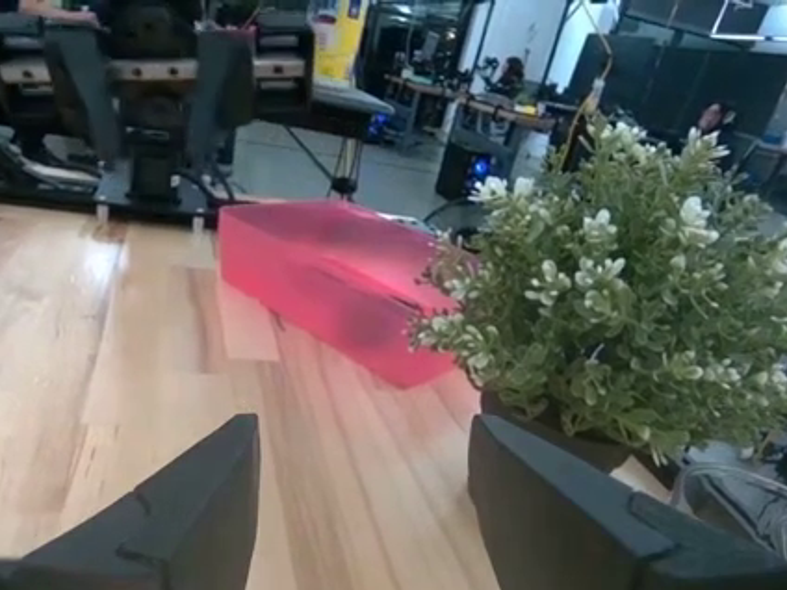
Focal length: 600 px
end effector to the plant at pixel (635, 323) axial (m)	0.124
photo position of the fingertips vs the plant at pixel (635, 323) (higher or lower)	lower
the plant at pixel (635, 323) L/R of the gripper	right
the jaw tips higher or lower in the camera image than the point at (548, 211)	lower
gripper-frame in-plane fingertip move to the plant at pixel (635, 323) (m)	0.114 to the right, 0.021 down
